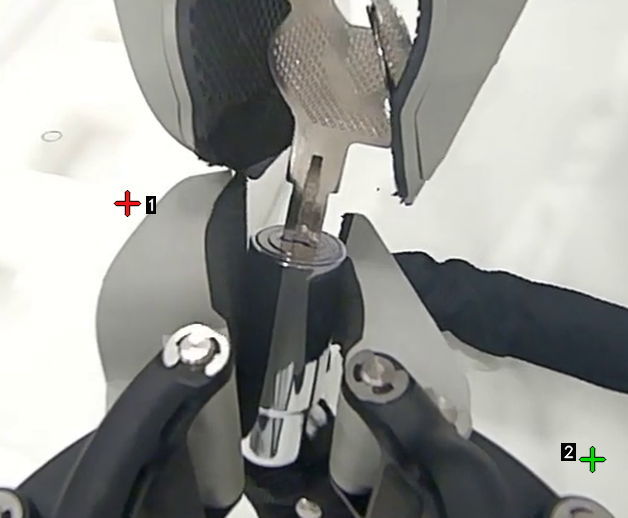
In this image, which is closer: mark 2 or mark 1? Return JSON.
{"estimate": "mark 2"}

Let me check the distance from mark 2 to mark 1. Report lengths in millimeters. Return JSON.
{"estimate_mm": 214}

